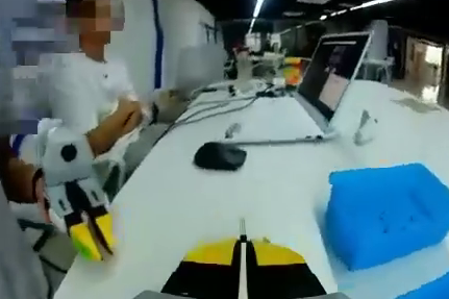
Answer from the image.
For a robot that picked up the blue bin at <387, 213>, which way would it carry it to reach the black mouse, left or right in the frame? left
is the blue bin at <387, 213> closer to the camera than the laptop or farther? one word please closer
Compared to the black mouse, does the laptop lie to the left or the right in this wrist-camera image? right
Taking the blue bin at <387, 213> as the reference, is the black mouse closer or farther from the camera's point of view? farther
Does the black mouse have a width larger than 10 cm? no
